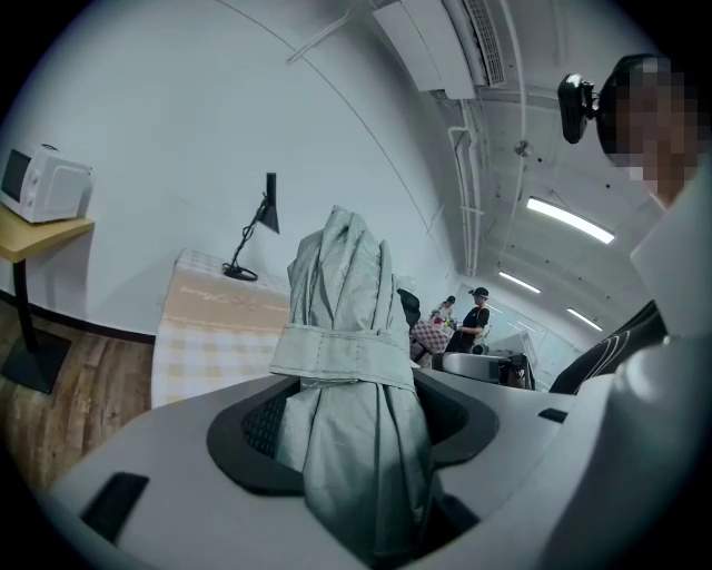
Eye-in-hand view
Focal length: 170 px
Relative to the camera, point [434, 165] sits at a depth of 193 centimeters.
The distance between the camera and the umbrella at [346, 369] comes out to 8 centimeters.
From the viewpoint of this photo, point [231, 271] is 69 centimeters away.
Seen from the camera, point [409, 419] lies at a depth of 7 centimeters.
